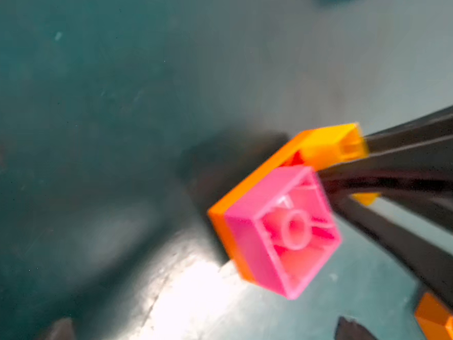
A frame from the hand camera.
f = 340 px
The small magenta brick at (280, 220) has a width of 0.04 m.
